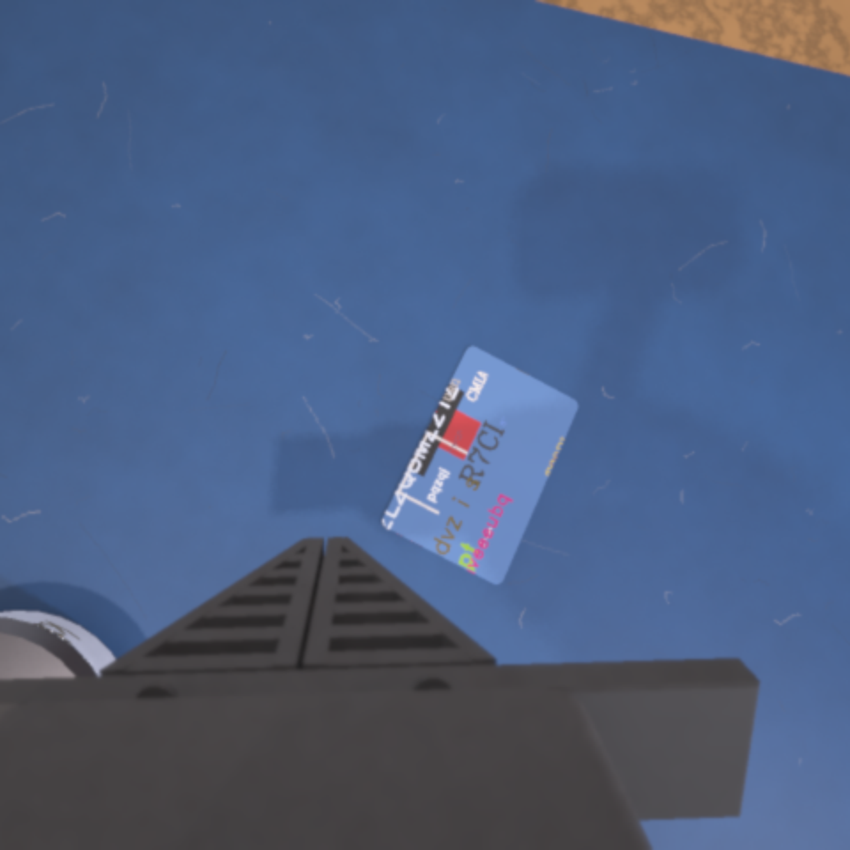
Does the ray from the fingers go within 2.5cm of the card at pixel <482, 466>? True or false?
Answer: false
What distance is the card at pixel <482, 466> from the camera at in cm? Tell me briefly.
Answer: Close to 26.9cm.
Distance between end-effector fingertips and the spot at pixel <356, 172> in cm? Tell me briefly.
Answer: The spot at pixel <356, 172> is 20.6cm away.
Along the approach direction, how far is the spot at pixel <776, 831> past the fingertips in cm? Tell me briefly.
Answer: 7.5cm or so.
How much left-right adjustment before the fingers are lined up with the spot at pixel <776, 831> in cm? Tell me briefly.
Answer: Just about 16.7cm right.
